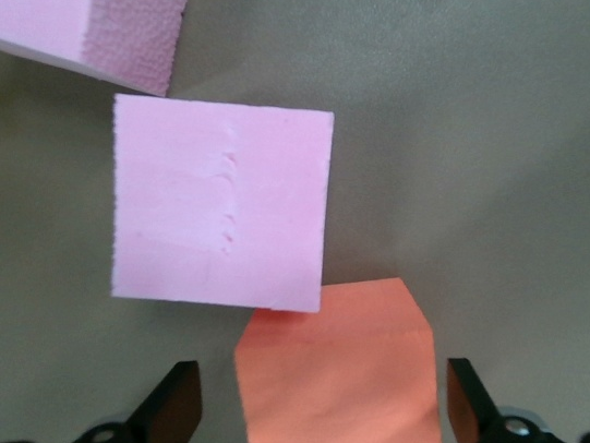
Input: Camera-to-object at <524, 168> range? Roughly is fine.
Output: 18 centimetres
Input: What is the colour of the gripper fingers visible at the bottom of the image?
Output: Black
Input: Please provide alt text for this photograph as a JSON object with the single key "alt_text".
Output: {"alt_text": "Blocks seen from above on a plain surface, with two dark gripper fingers at the lower edge of the view."}
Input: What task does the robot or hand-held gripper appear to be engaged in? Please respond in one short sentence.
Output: The gripper appears to be approaching a block in order to grasp it.
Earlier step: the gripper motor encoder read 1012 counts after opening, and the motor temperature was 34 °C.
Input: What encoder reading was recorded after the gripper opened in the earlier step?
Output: 1012 counts
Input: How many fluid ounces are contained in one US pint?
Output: 16 US fluid ounces
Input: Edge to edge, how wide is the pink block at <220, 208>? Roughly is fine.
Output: 6 centimetres
